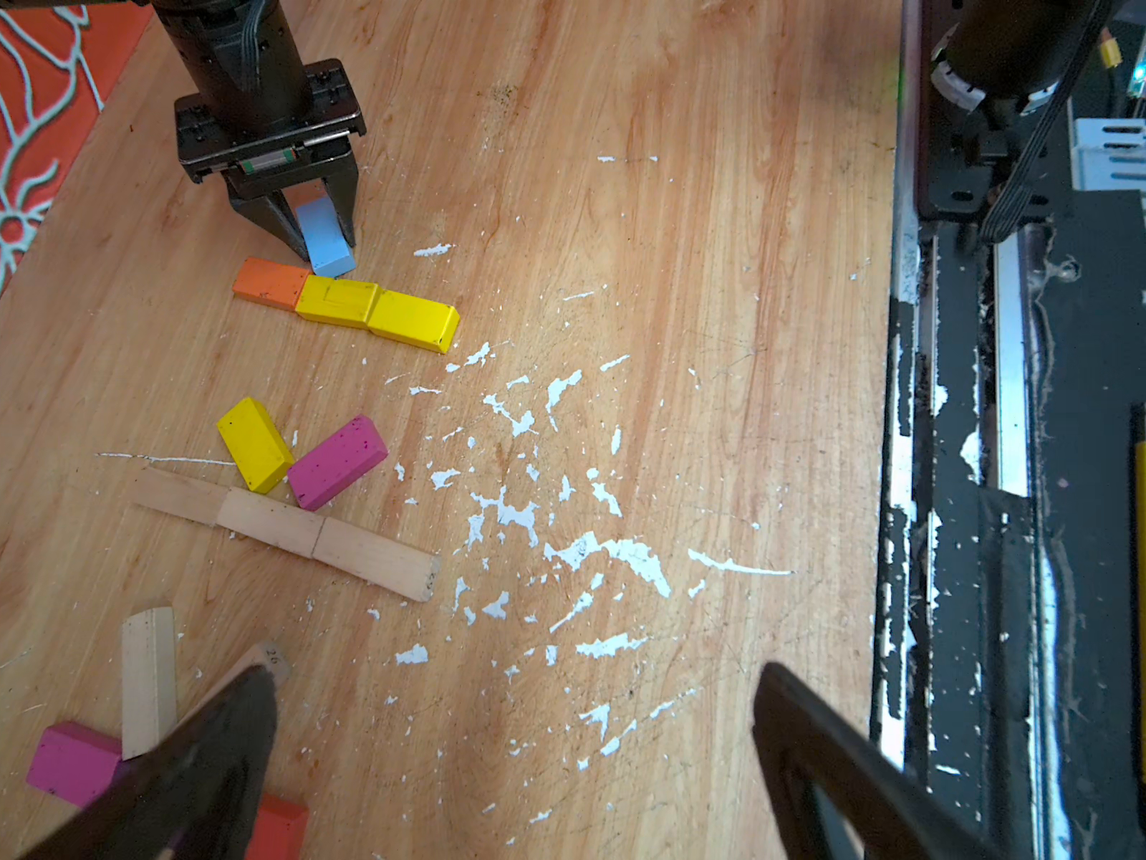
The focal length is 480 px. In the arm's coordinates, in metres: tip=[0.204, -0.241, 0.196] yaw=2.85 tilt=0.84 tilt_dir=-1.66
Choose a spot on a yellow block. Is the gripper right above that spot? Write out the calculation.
Yellow block: at (263, 458)
Spot straight below the gripper: (587, 632)
Error right in the image ≈ -0.207 m
Error up in the image ≈ 0.099 m
Image right, in the arm's axes = (cos(yaw), sin(yaw)) = (cos(2.85), sin(2.85)) = (-0.958, 0.287)
Image up, in the arm's axes = (-sin(yaw), cos(yaw)) = (-0.287, -0.958)
Move = error right · image right + error up · image up = -0.207 · (-0.958, 0.287) + 0.099 · (-0.287, -0.958) = (0.170, -0.154) m
New position = tip + move = (0.204, -0.241) + (0.170, -0.154) = (0.374, -0.395) m
Length of the move = √(0.170² + (-0.154)²) = 0.229 m
Lined up (within 0.02 m)? 0.229 ≥ 0.02, so no
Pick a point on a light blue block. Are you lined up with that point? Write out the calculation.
Light blue block: at (330, 255)
Spot straight below the gripper: (587, 632)
Error right in the image ≈ -0.173 m
Error up in the image ≈ 0.238 m
Image right, in the arm's axes = (cos(yaw), sin(yaw)) = (cos(2.85), sin(2.85)) = (-0.958, 0.287)
Image up, in the arm's axes = (-sin(yaw), cos(yaw)) = (-0.287, -0.958)
Move = error right · image right + error up · image up = -0.173 · (-0.958, 0.287) + 0.238 · (-0.287, -0.958) = (0.097, -0.278) m
New position = tip + move = (0.204, -0.241) + (0.097, -0.278) = (0.301, -0.519) m
Length of the move = √(0.097² + (-0.278)²) = 0.294 m
Lined up (within 0.02 m)? 0.294 ≥ 0.02, so no
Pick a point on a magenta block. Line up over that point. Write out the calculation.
Magenta block: at (349, 452)
Spot straight below the gripper: (587, 632)
Error right in the image ≈ -0.143 m
Error up in the image ≈ 0.098 m
Image right, in the arm's axes = (cos(yaw), sin(yaw)) = (cos(2.85), sin(2.85)) = (-0.958, 0.287)
Image up, in the arm's axes = (-sin(yaw), cos(yaw)) = (-0.287, -0.958)
Move = error right · image right + error up · image up = -0.143 · (-0.958, 0.287) + 0.098 · (-0.287, -0.958) = (0.109, -0.135) m
New position = tip + move = (0.204, -0.241) + (0.109, -0.135) = (0.313, -0.376) m
Length of the move = √(0.109² + (-0.135)²) = 0.174 m
Lined up already (within 0.02 m)? 0.174 ≥ 0.02, so no
